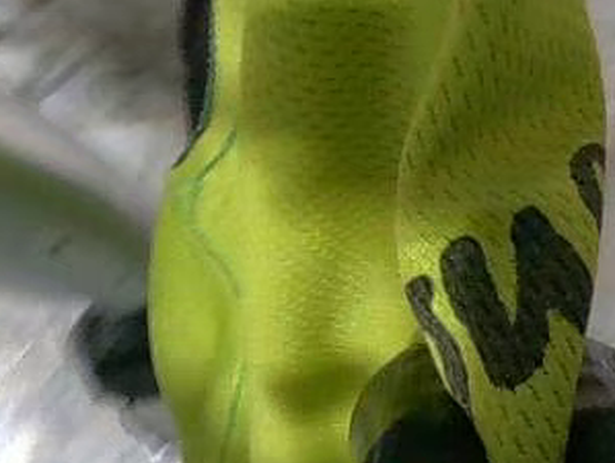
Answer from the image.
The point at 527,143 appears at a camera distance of 7 cm.
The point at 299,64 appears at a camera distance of 10 cm.
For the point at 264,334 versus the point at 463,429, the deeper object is the point at 264,334.
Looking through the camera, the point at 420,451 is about 6 cm away.
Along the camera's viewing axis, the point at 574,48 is 7 cm out.
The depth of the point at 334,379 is 12 cm.
